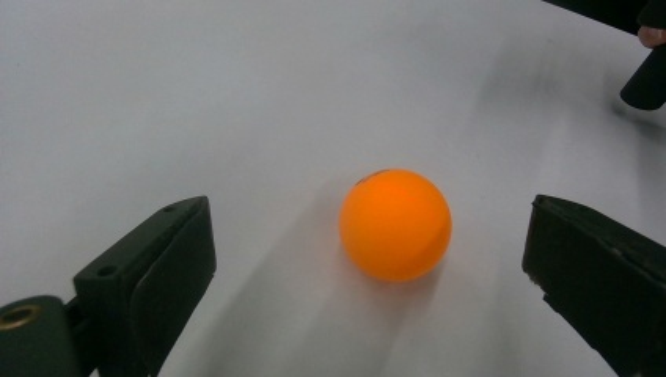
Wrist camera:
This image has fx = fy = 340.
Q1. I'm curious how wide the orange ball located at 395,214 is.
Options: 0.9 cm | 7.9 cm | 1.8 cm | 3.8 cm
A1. 3.8 cm

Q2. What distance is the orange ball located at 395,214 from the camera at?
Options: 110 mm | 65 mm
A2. 110 mm

